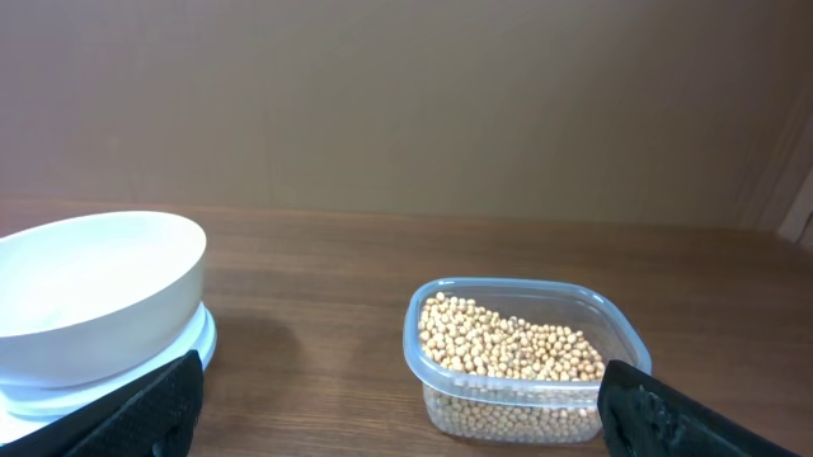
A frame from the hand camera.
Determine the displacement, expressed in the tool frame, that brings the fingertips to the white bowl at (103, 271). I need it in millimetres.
268 left, 114 down, 241 forward
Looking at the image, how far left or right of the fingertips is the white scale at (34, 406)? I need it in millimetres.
235 left
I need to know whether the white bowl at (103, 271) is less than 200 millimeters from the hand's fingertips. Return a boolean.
false
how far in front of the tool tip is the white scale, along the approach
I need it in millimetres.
116
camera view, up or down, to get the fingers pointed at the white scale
down
